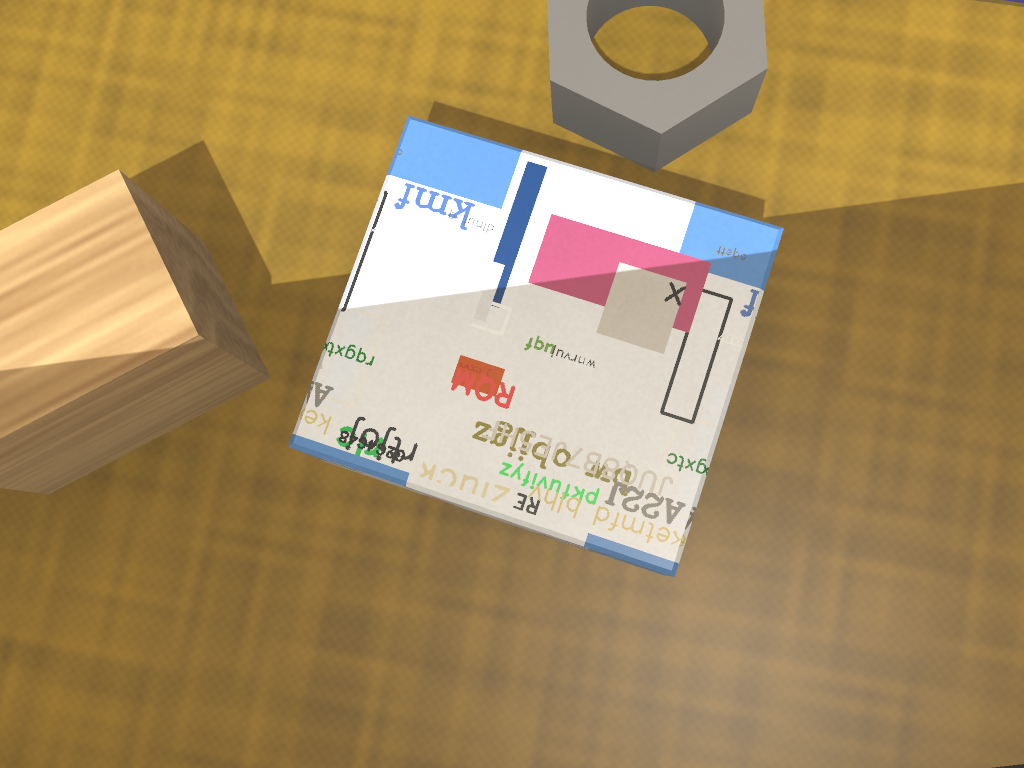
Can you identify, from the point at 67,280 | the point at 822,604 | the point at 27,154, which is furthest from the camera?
the point at 27,154

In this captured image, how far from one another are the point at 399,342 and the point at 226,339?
32 millimetres

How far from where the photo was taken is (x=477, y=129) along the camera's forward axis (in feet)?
0.74

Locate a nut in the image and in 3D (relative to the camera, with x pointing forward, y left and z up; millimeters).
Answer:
[662,107], at (203, -27, 49)

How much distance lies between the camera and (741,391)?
21.5cm

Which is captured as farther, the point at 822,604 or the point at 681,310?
the point at 822,604

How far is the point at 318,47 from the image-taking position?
0.23 m

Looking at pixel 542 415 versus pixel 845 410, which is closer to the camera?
pixel 542 415

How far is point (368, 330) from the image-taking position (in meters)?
0.19

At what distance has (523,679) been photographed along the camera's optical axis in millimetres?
209

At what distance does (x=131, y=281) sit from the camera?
18.2cm

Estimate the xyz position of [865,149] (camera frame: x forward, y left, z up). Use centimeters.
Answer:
(22.1, -6.8, 4.5)

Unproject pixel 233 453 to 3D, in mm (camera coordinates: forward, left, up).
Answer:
(219, 53, -13)

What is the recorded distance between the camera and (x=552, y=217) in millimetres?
191

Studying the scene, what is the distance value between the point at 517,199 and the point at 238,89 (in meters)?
0.07

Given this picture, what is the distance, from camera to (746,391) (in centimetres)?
21.5

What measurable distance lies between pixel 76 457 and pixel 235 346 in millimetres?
36

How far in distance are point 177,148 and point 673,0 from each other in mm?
102
